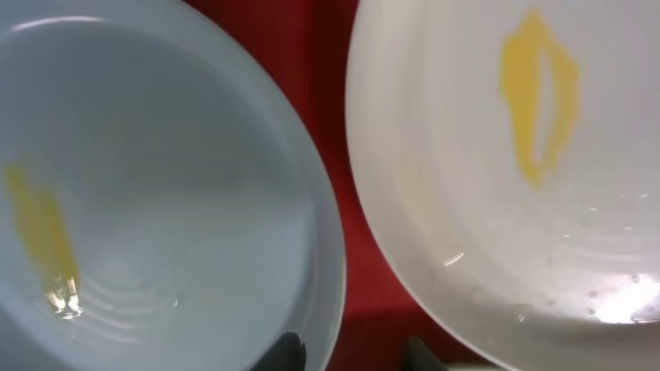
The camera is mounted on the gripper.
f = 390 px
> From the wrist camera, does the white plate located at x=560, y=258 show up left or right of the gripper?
Right.
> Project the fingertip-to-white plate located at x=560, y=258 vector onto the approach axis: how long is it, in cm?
5 cm.
